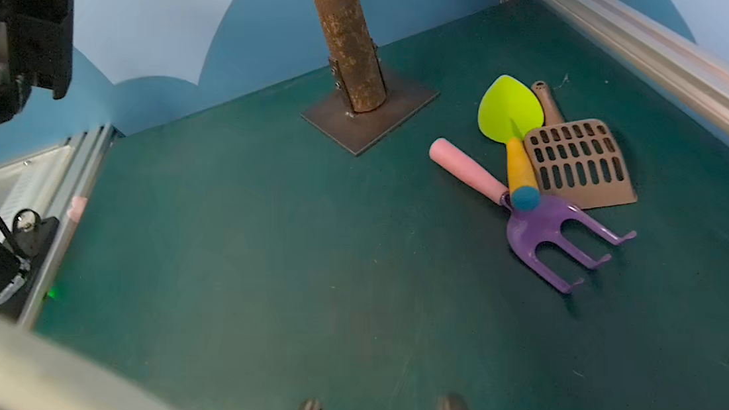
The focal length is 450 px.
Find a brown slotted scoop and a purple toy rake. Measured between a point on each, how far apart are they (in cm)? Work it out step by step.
Brown slotted scoop: at (577, 158), depth ≈ 43.3 cm
Purple toy rake: at (532, 224), depth ≈ 40.4 cm
Difference in the image plane ≈ 7.8 cm
Depth difference = 43.3 − 40.4 = 2.9 cm
Total distance = √(difference in the image plane² + depth difference²) = √(7.8² + 2.9²) = 8.3 cm
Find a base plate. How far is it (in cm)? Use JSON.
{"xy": [355, 130], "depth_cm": 58.9}
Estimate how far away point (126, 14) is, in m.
0.667
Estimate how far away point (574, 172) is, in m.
0.426
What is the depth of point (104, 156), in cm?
71.7
